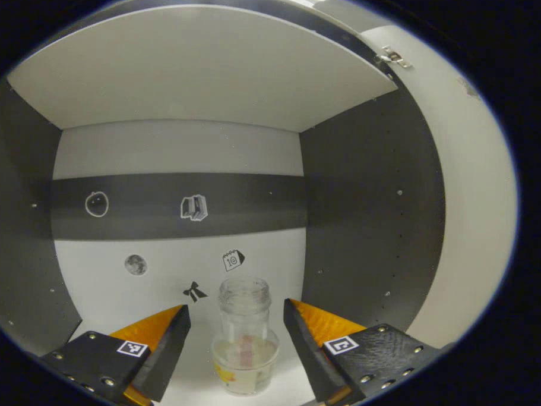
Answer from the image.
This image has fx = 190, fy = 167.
Give me the range from the camera to the spot at pixel (x=108, y=282).
[a] 30.8 centimetres
[b] 21.5 centimetres
b
I'd like to know the distance between the spot at pixel (x=208, y=126) and the spot at pixel (x=177, y=94).
[a] 11.3 centimetres
[b] 7.4 centimetres
a
what is distance of the spot at pixel (x=177, y=94) to the camera
[a] 20.6 centimetres
[b] 64.1 centimetres
[c] 11.7 centimetres
[d] 36.4 centimetres
a
From the camera's point of view, is the spot at pixel (x=136, y=156) more than 60 centimetres away?
[a] No
[b] Yes
a
